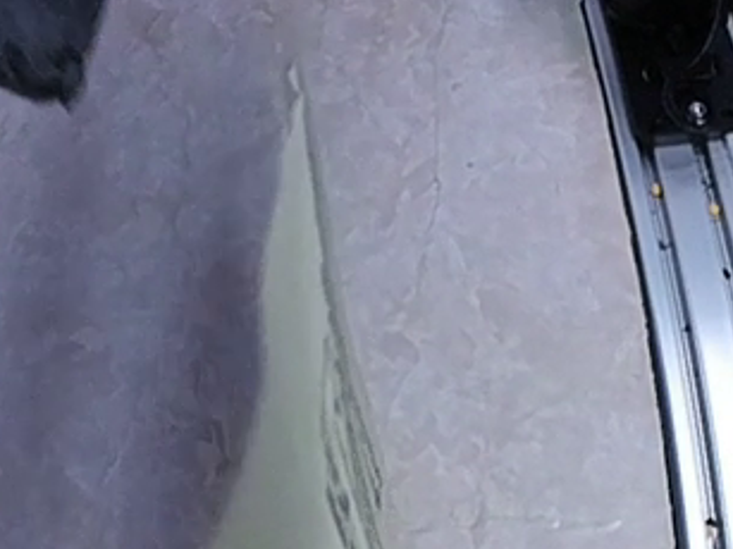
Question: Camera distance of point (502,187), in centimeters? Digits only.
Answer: 44.5

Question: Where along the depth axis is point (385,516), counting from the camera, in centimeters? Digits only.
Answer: 37.7

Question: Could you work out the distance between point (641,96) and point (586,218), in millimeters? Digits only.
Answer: 81

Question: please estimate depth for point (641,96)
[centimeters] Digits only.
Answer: 44.2

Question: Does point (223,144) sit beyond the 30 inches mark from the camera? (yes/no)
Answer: No.

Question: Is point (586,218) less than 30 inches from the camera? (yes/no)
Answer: Yes.

